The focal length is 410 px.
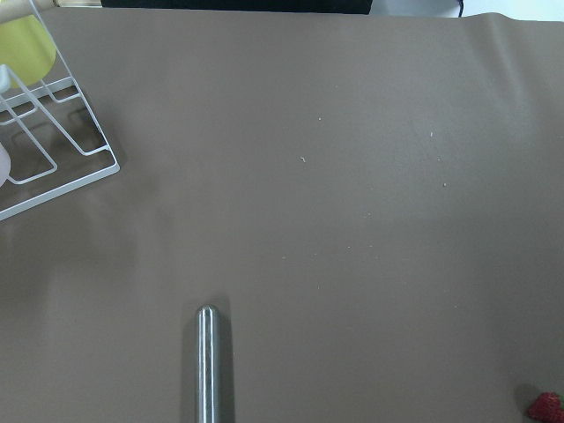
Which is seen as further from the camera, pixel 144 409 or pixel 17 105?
pixel 17 105

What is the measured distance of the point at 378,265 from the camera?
0.456 m

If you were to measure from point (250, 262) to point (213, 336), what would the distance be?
3.36 inches

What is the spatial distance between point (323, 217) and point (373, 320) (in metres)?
0.124

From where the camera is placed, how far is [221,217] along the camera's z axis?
0.453m

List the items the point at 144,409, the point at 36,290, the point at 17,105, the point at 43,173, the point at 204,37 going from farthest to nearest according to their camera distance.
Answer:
the point at 204,37 > the point at 17,105 > the point at 43,173 > the point at 36,290 > the point at 144,409

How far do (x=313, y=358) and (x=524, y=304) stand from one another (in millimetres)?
252

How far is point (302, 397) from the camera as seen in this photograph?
0.396m

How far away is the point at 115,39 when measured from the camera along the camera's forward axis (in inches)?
20.52

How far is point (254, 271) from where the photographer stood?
0.435m

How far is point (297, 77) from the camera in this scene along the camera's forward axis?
1.764 ft

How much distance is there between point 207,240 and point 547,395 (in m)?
0.383

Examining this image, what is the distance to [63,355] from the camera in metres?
0.381

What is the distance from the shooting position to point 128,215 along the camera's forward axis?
17.30 inches

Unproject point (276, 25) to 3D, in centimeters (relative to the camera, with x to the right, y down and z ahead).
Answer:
(-0.9, -26.0, 56.5)

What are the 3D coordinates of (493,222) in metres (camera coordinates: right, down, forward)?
(0.255, 0.010, 0.497)

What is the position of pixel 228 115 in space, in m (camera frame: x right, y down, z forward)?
(-0.066, -0.121, 0.502)

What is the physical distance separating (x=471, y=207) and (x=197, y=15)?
1.428 ft

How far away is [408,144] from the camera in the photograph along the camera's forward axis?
522 millimetres

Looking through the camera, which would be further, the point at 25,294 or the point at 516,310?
the point at 516,310

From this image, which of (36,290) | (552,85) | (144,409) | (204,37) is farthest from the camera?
(552,85)

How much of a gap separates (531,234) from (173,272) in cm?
42.4

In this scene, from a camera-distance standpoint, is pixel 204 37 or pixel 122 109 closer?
pixel 122 109
